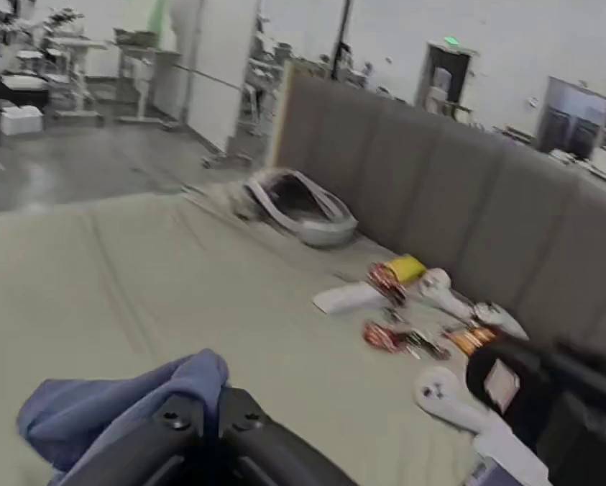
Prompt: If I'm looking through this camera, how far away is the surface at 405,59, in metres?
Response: about 8.01 m

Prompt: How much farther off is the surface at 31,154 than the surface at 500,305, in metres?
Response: about 1.50 m

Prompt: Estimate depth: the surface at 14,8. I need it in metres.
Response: about 2.58 m

